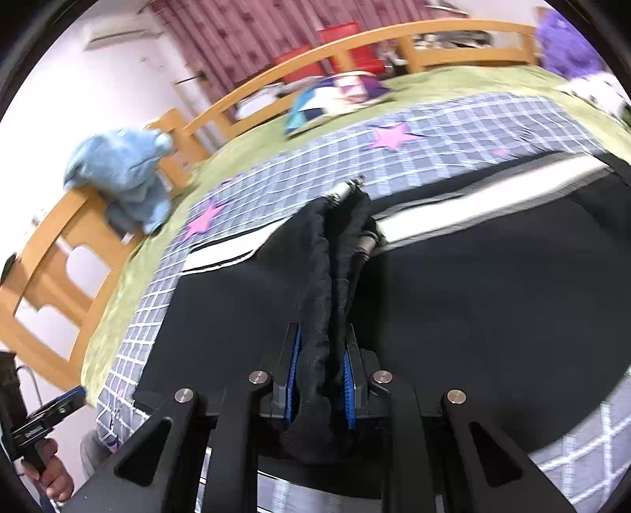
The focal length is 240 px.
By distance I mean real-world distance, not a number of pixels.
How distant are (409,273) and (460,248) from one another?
49 mm

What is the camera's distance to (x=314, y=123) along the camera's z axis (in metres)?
0.625

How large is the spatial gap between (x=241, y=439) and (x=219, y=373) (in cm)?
16.2

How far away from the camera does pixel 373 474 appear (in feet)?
0.318

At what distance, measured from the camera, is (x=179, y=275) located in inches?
16.10

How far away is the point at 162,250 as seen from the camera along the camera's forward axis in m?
0.570

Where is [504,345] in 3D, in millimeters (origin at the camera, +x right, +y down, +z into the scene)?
(115, 48, 114)

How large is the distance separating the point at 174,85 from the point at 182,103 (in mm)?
230

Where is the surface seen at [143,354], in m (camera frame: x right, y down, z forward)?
(-0.287, 0.140, 0.299)

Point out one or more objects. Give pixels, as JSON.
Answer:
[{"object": "gathered ridge", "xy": [326, 285]}]

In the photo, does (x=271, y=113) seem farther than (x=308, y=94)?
Yes

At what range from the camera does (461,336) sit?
13.7 centimetres

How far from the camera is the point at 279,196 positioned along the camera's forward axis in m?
0.411

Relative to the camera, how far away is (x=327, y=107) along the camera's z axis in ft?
1.980

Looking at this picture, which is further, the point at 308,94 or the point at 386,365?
the point at 308,94

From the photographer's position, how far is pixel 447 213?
0.655 feet

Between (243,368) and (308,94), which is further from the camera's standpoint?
(308,94)

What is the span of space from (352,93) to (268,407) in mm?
772
